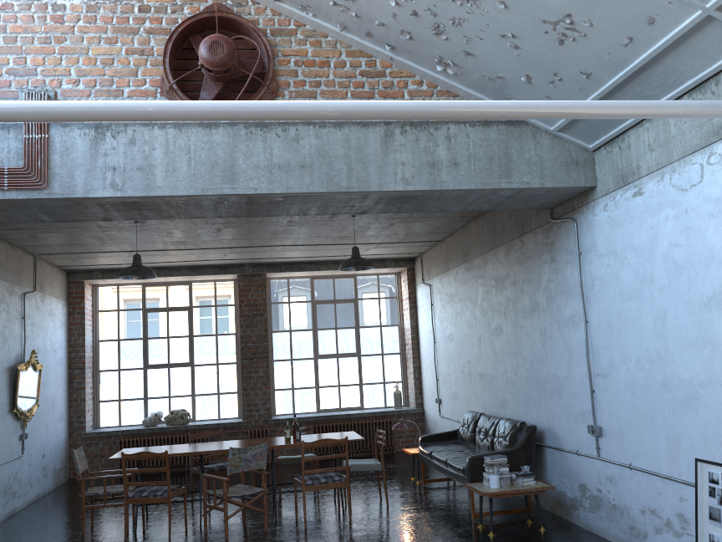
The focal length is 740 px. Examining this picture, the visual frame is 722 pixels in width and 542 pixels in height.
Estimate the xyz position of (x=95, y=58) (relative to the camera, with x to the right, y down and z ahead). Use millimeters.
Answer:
(-2399, -1917, 6723)

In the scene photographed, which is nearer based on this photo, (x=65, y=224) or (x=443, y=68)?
(x=443, y=68)

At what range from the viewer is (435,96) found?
23.4 feet

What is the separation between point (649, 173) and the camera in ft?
20.4

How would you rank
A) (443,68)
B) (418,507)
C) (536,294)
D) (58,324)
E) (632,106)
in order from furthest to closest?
(58,324) > (418,507) > (536,294) > (443,68) > (632,106)

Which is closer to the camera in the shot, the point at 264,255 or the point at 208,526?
the point at 208,526

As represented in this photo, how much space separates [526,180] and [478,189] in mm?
477

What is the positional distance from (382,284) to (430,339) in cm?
230

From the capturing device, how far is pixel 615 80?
584cm

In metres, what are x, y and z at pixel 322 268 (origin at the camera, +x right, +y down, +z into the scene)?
(-0.78, -0.06, 15.03)

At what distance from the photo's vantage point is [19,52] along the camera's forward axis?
21.8ft

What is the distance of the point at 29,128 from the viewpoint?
646cm

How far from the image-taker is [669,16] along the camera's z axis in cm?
489

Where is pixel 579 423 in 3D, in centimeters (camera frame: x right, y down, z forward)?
(230, 161, 779)

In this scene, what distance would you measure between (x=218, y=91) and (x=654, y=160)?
12.9 feet

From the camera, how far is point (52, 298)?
13.2 m

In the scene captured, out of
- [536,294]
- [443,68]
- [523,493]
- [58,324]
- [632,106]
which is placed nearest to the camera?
[632,106]

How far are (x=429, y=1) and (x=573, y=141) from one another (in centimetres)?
218

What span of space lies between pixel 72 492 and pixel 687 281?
1050 centimetres

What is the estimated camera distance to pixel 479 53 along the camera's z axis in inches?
249

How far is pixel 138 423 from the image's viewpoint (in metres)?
15.0

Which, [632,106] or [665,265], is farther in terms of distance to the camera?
[665,265]

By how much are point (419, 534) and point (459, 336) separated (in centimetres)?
468
